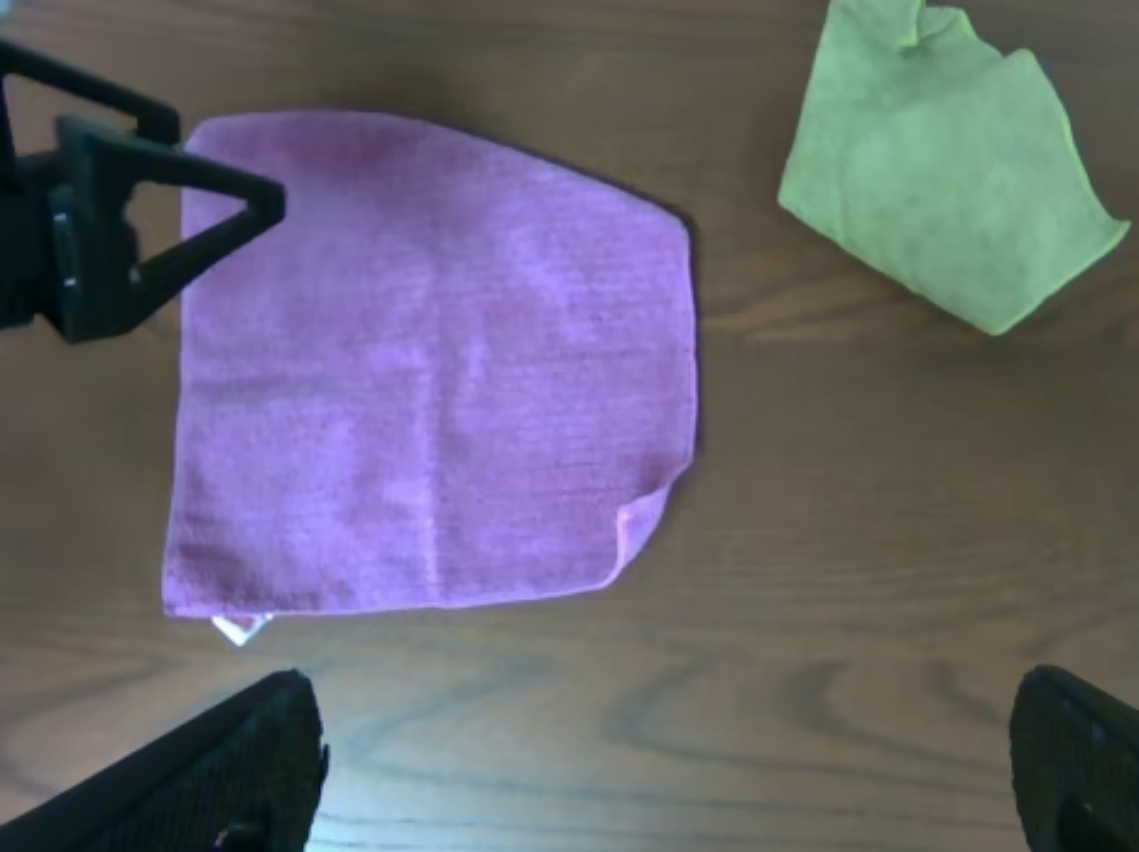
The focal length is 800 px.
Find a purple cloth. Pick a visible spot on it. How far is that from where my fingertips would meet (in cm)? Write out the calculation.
Where the fingertips would meet: pixel (652, 728), depth ≈ 9.5 cm
Purple cloth: pixel (434, 412), depth ≈ 44.4 cm
Forward = object depth - fingertip depth = 44.4 - 9.5 = 34.9 cm
Right of the fingertips ≈ -12.2 cm
Down from the fingertips ≈ -4.8 cm
Distance = sqrt(forward^2 + right^2 + down^2) = sqrt(34.9^2 + (-12.2)^2 + (-4.8)^2) = 37.3 cm
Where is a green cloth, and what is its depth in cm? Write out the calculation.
Pixel: (936, 179)
Edge pixels: (813, 73), (1101, 254)
Apparent span = sqrt((1101 - 813)^2 + (254 - 73)^2) = 340 px
True span ≈ 20.2 cm
Depth = focal length * true span / apparent span = 800 * 20.2 / 340 = 47.5 cm
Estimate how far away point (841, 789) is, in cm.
41.0
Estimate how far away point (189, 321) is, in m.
0.45
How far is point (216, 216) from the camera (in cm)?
46.5
